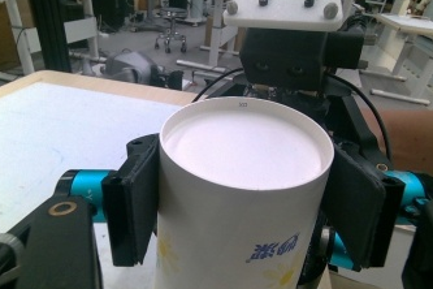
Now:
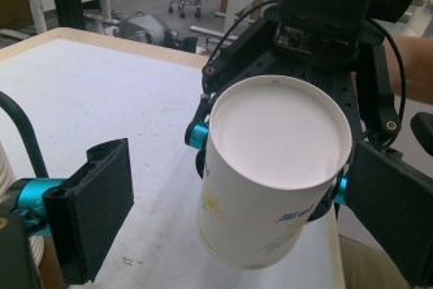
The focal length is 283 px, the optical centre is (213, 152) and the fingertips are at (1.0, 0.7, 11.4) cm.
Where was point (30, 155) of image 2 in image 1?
out of view
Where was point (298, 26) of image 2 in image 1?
[263, 81]
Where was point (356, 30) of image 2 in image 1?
[322, 82]
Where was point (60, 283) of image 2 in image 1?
out of view
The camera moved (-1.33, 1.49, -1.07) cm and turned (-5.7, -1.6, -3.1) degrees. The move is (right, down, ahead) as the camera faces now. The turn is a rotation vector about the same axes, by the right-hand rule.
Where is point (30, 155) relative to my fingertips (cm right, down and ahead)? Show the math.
Match in image 1: out of view, so can't triangulate
Depth by eye: about 15.8 cm
Right of the camera = (x - centre x) * depth / focal length = (30 - 213) * 15.8 / 283 = -10.2 cm
Down from the camera = (y - centre y) * depth / focal length = (155 - 152) * 15.8 / 283 = 0.2 cm
From the fingertips = (right, down, depth) - fingertips = (-10.2, 0.2, 15.8) - (1.0, 0.7, 11.4) = (-11.2, -0.5, 4.4) cm
If I closed now, would that point be between the fingertips? no
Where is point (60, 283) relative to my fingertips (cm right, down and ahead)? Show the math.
Match in image 1: out of view, so can't triangulate
Depth by eye: about 19.1 cm
Right of the camera = (x - centre x) * depth / focal length = (60 - 213) * 19.1 / 283 = -10.3 cm
Down from the camera = (y - centre y) * depth / focal length = (283 - 152) * 19.1 / 283 = 8.8 cm
From the fingertips = (right, down, depth) - fingertips = (-10.3, 8.8, 19.1) - (1.0, 0.7, 11.4) = (-11.3, 8.1, 7.7) cm
If I closed now, would that point be between the fingertips? no
